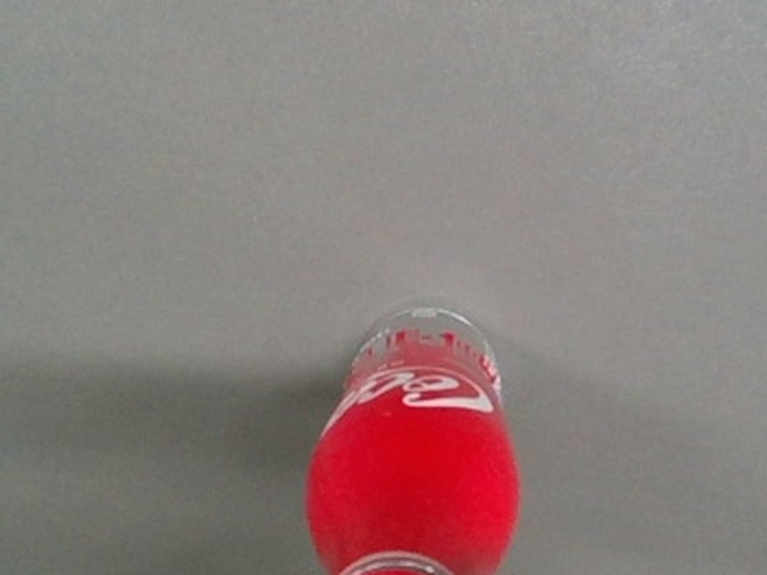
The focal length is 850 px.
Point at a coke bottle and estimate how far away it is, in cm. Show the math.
Position in the image: (414, 471)
Endpoints: (313, 536), (510, 536)
Size in the image = 510 - 313 = 197 px
Actual size: about 3.9 cm
Depth = focal length * actual size / size in the image = 850 * 3.9 / 197 = 16.8 cm
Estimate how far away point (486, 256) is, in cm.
29.6
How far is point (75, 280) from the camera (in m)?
0.294
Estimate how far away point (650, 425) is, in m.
0.311
